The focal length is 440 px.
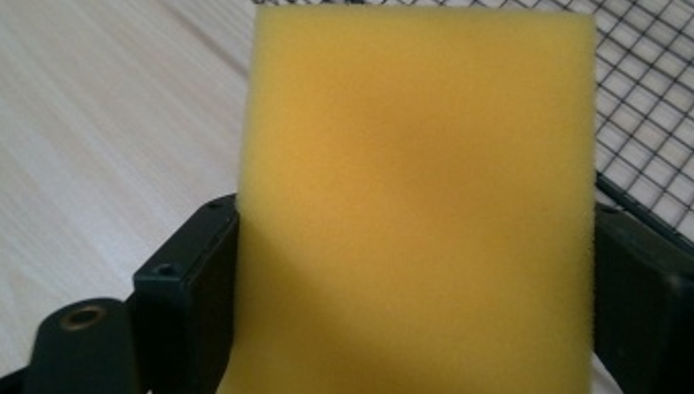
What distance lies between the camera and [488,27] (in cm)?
8.1

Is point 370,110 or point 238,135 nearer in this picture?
point 370,110

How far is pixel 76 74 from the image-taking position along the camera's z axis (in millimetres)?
247

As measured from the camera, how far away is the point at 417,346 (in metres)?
0.079

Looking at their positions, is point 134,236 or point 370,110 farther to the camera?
point 134,236

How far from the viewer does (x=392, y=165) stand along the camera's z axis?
8.1 centimetres

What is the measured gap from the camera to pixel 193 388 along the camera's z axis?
0.229ft

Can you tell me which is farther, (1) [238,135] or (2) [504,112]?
(1) [238,135]

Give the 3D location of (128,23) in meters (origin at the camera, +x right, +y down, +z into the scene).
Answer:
(-0.124, -0.099, 0.251)

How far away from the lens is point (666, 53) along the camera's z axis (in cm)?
21.5

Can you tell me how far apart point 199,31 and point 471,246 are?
221 mm

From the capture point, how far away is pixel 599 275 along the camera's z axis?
0.262ft

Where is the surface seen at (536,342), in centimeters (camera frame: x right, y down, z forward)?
(3.4, 2.6, 7.8)

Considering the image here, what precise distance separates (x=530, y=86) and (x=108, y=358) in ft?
0.259

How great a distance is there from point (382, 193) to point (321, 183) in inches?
0.45

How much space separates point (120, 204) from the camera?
22.6 centimetres

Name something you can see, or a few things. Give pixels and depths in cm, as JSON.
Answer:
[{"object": "sponge", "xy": [419, 218], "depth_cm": 8.0}, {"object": "basket", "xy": [680, 96], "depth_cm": 20.9}]
